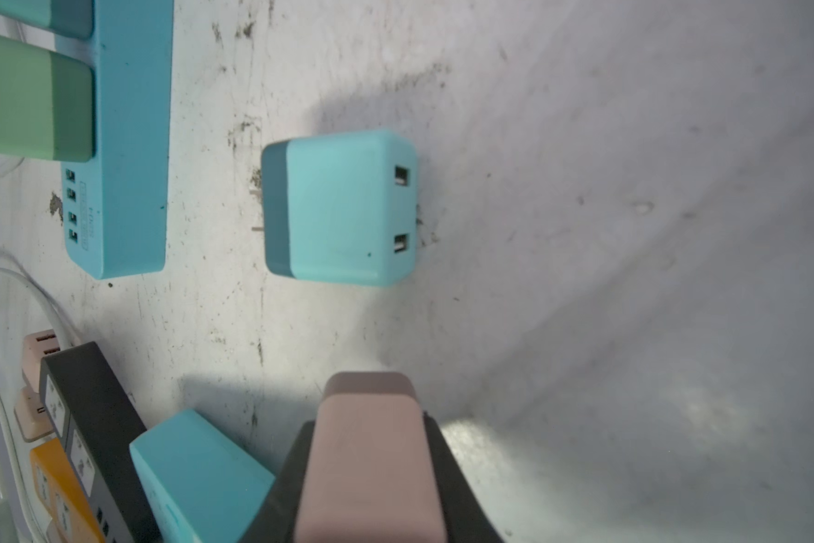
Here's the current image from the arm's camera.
### Which would a vertical shutter slit moving right-to-left across the frame expose first, the teal plug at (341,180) or the green charger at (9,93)?
1: the teal plug
2: the green charger
1

### If you swept your eyes up from the bottom edge of the picture, which of the teal plug or the green charger would you come to first?
1: the green charger
2: the teal plug
2

### Imagine showing someone this image flipped left-to-right; which object would they see farther right, the teal plug or the green charger?
1: the green charger
2: the teal plug
1

### Tearing strips off a print of this image starting at its top, which of the green charger or the teal plug is torn away first?
1: the green charger
2: the teal plug
1

